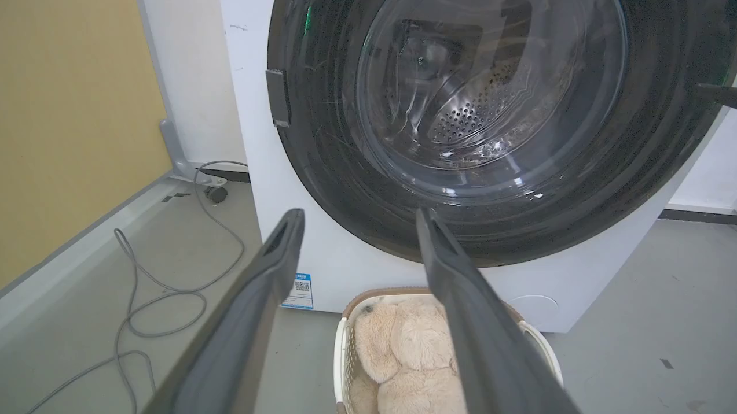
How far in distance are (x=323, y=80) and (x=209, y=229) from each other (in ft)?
2.262

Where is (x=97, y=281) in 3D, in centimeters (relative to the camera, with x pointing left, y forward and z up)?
(65.0, 65.0, -17.9)

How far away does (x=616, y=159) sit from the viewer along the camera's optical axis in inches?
13.24

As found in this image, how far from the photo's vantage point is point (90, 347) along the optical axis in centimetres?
52.2

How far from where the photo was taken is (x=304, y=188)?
0.411 meters

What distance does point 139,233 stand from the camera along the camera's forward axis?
31.29 inches

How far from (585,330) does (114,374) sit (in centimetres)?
94.0

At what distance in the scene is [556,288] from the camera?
48.9 cm

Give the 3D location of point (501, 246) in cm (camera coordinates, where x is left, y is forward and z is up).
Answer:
(-19.2, 40.9, -5.8)

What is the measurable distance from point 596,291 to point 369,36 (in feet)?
1.821

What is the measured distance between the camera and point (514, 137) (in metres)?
0.401

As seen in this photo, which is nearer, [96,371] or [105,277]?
[96,371]

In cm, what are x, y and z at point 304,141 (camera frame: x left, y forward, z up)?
(7.6, 33.5, 7.7)

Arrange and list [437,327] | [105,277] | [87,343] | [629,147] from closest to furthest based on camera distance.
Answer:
[629,147] → [437,327] → [87,343] → [105,277]

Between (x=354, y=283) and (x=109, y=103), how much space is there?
77.5cm

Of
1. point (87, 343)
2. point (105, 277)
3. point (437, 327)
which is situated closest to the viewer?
point (437, 327)

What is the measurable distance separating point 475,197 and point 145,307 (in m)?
0.709

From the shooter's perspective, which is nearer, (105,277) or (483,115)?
(483,115)

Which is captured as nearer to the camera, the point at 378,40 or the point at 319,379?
the point at 378,40

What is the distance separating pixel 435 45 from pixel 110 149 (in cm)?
84.8

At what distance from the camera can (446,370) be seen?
41.1cm

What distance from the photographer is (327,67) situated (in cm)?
30.7

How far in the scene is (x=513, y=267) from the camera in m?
0.466
